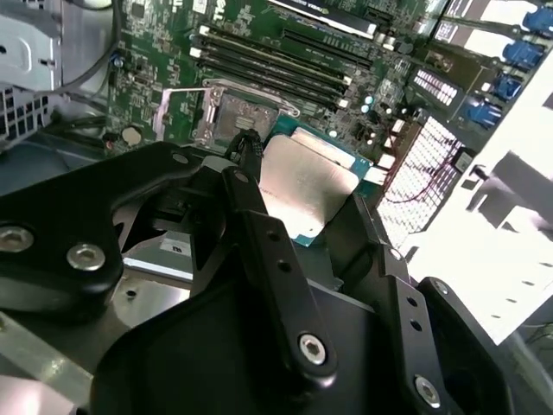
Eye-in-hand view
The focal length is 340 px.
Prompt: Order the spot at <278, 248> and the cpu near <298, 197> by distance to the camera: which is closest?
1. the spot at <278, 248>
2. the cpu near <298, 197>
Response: 1

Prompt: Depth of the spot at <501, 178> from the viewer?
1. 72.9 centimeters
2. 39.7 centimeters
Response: 2

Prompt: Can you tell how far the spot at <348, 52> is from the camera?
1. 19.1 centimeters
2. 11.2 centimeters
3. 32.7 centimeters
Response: 3

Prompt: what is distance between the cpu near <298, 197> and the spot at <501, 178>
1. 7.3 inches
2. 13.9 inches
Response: 2

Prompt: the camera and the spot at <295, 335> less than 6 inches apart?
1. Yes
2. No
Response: 1

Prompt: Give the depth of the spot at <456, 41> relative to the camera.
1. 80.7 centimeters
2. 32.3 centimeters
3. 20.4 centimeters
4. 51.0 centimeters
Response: 2

